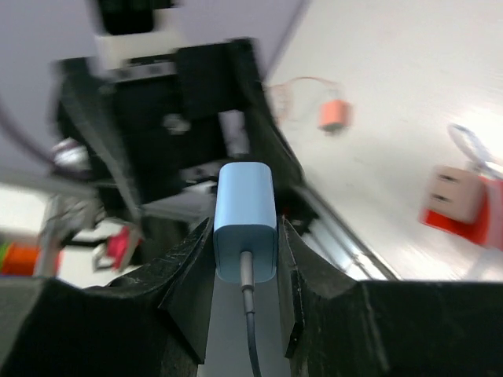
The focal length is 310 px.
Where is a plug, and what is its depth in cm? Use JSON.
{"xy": [458, 190], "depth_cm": 25.4}
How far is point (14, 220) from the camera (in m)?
2.49
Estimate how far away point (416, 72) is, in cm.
43.5
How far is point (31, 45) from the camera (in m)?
0.56
